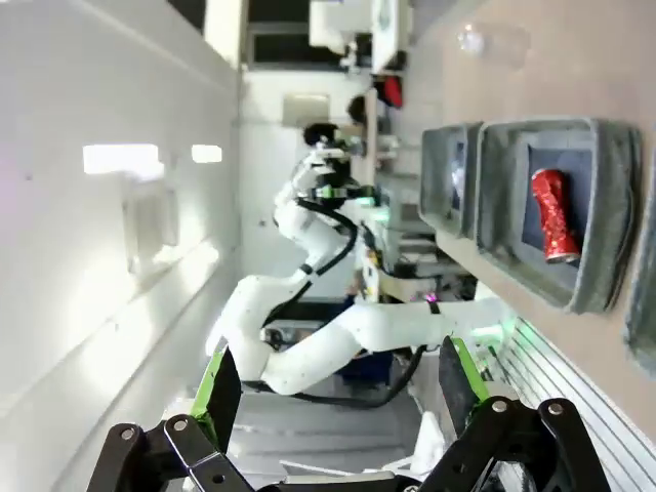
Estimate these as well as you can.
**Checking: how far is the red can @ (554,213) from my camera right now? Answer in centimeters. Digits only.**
42.2

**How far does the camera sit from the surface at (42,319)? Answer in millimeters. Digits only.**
1498

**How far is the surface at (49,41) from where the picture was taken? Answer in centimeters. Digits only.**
130.7

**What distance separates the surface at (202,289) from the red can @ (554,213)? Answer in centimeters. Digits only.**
396.0

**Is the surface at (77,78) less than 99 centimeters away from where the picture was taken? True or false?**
false

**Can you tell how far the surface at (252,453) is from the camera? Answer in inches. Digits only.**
130.8

